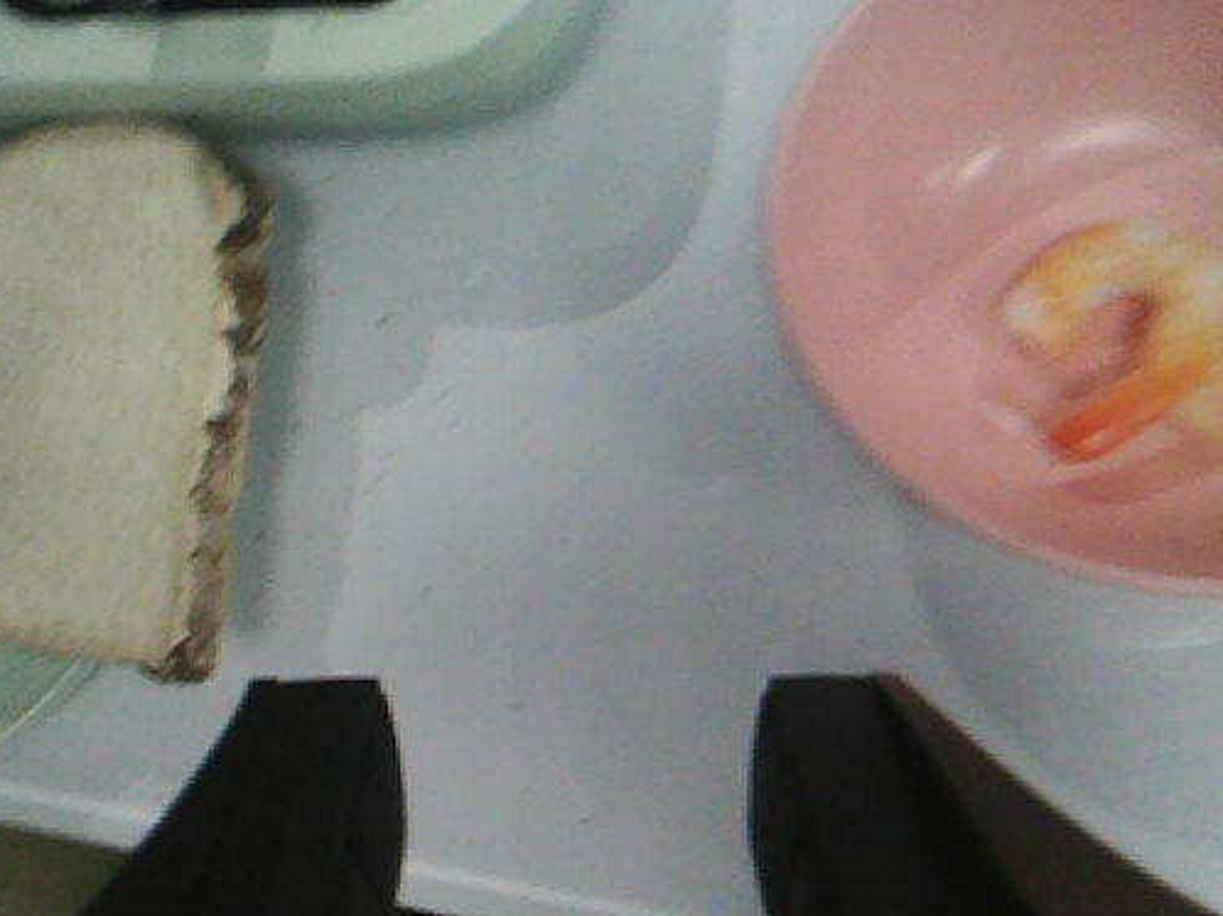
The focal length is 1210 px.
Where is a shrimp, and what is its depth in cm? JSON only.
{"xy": [1207, 293], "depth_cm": 23.5}
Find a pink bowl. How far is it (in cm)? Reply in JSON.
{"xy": [1091, 52], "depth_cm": 24.8}
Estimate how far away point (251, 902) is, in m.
0.082
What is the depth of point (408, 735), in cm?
28.8
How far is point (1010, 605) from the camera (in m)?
0.252
